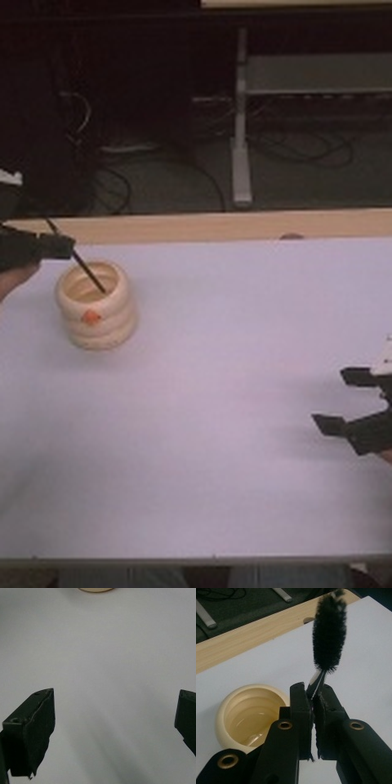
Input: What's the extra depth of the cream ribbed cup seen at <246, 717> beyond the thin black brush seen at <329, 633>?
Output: 21.4 centimeters
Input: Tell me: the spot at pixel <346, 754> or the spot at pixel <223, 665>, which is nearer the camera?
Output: the spot at pixel <346, 754>
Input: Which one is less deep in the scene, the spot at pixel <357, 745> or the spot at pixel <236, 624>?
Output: the spot at pixel <357, 745>
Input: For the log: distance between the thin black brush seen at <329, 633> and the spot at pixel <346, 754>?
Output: 4.9 centimeters
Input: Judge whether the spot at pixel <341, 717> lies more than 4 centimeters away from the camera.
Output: yes
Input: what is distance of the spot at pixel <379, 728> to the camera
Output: 34.6 centimeters
